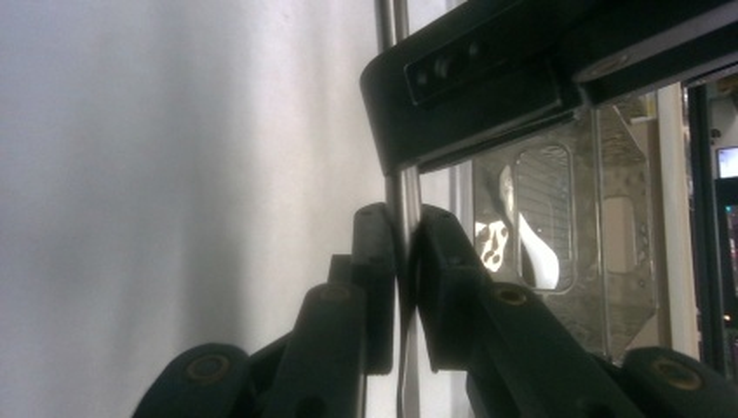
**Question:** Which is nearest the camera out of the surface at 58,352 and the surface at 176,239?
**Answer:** the surface at 58,352

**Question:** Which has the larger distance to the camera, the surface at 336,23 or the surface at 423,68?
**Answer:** the surface at 336,23

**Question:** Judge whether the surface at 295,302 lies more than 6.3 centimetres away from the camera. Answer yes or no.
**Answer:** yes

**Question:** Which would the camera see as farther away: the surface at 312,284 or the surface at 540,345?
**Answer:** the surface at 312,284

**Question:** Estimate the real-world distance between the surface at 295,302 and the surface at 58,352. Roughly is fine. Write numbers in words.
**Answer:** seven centimetres

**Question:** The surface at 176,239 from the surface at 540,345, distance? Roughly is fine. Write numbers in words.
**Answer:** ten centimetres

